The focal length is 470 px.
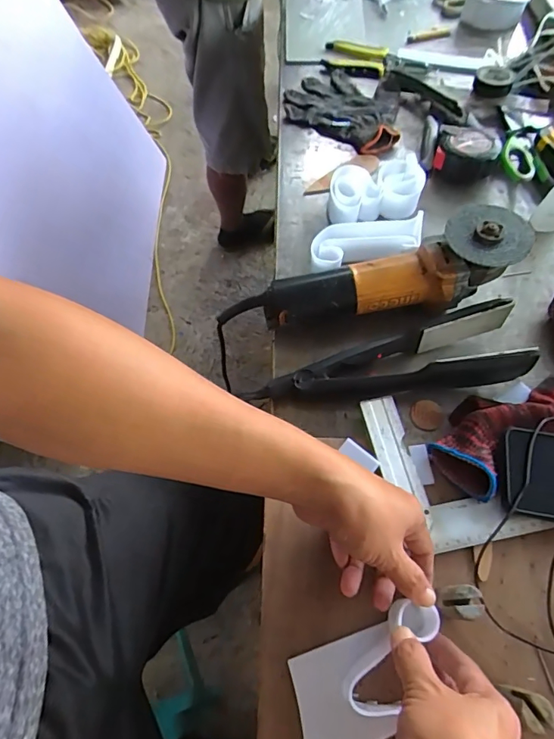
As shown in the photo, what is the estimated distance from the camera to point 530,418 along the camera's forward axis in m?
0.458

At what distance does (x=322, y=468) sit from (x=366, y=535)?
6.1cm

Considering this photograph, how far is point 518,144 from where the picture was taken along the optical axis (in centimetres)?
69.6

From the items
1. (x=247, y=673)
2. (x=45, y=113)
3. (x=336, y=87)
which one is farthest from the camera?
(x=45, y=113)

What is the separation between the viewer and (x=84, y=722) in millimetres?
350

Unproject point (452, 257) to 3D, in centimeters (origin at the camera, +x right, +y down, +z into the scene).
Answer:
(18.9, -12.1, 50.9)

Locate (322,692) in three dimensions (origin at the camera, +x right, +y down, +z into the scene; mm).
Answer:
(36, 255, 374)

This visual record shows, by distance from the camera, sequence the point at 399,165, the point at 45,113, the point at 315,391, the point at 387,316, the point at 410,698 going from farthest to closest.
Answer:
the point at 45,113
the point at 399,165
the point at 387,316
the point at 315,391
the point at 410,698

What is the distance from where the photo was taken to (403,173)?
0.618 m

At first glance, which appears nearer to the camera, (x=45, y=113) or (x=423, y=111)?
(x=423, y=111)

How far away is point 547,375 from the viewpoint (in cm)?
51.2

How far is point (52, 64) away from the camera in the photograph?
1.185 meters

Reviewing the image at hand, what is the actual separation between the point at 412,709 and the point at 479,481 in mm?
206

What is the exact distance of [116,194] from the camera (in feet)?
4.569

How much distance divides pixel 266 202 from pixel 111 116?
0.543m

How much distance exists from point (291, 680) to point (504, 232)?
467 millimetres

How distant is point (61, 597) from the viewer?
0.375 meters

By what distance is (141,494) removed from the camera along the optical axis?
1.621 feet

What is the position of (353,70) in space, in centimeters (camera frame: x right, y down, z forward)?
(12.6, -49.5, 78.4)

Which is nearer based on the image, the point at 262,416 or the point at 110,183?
the point at 262,416

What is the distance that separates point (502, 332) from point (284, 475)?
1.210 feet

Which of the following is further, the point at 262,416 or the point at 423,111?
the point at 423,111

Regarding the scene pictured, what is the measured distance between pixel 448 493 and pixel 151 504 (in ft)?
0.963
